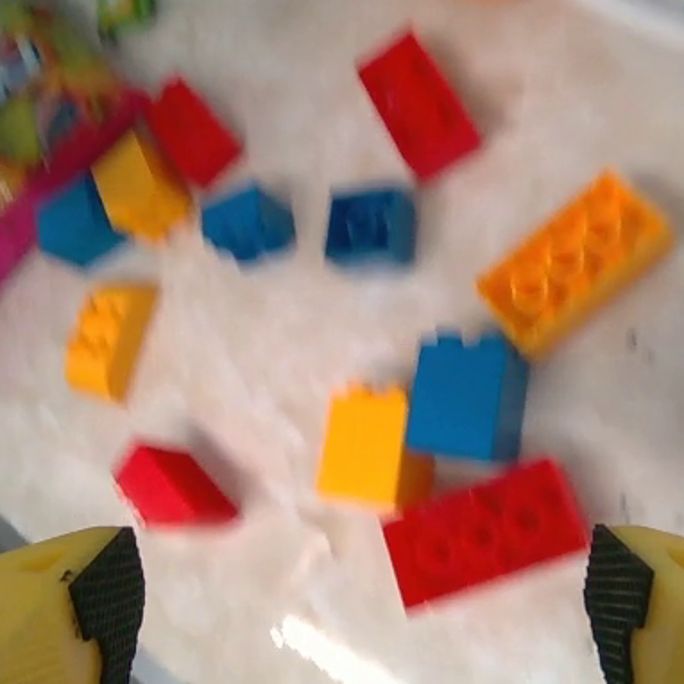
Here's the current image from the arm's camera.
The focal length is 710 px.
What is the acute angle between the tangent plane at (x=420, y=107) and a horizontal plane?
approximately 2 deg
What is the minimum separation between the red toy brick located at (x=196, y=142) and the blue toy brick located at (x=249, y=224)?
approximately 4.2 centimeters
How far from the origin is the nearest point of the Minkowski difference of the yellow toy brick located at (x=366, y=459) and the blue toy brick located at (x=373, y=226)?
approximately 5.2 centimeters
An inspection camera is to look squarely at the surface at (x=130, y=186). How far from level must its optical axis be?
approximately 88 deg
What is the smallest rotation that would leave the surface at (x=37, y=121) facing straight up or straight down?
approximately 15 deg
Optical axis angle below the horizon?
approximately 57 deg
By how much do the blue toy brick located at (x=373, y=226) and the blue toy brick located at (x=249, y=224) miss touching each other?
approximately 3.0 centimeters
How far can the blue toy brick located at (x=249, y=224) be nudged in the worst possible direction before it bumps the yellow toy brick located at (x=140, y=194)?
approximately 4.0 centimeters
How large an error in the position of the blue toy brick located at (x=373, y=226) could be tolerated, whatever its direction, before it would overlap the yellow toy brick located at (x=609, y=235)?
approximately 3.6 centimeters
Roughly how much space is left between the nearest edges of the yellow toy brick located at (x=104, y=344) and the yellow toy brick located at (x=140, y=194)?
approximately 2.6 centimeters
